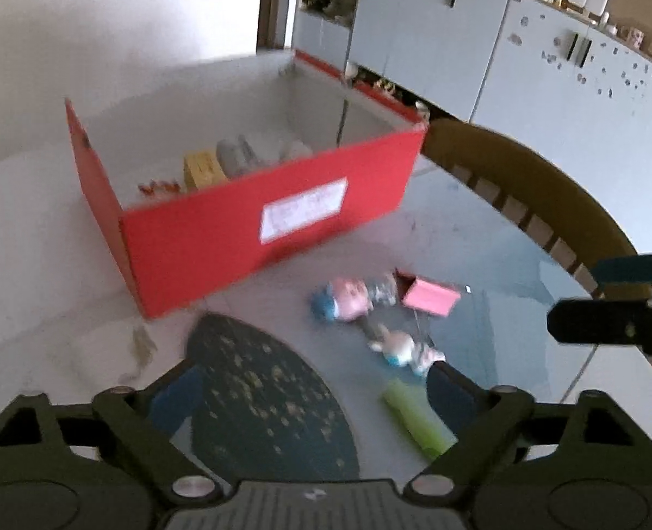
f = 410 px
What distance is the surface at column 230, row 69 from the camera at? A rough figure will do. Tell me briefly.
The surface at column 230, row 69 is at a depth of 16 in.
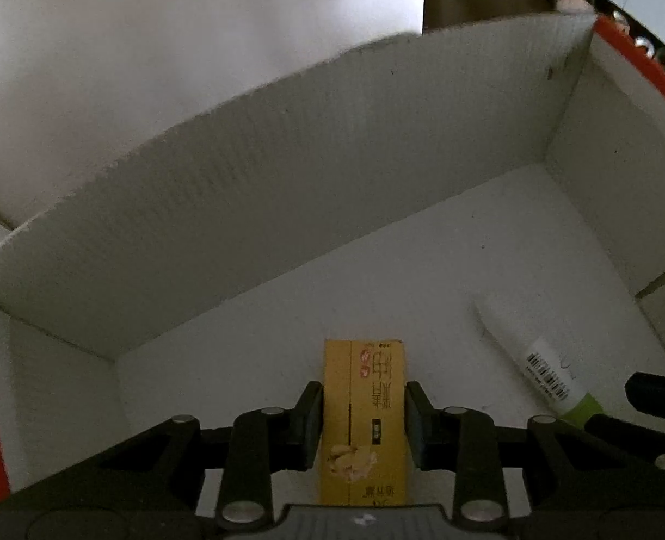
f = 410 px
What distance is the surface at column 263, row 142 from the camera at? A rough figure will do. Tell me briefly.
The surface at column 263, row 142 is at a depth of 5 in.
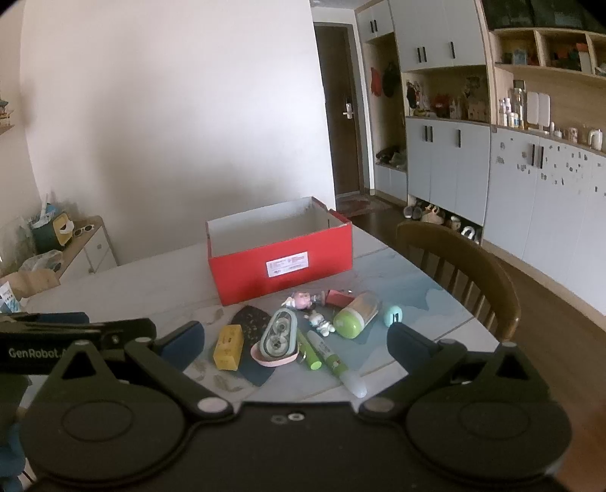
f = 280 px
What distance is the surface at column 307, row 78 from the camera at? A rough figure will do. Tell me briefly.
The surface at column 307, row 78 is at a depth of 51 in.
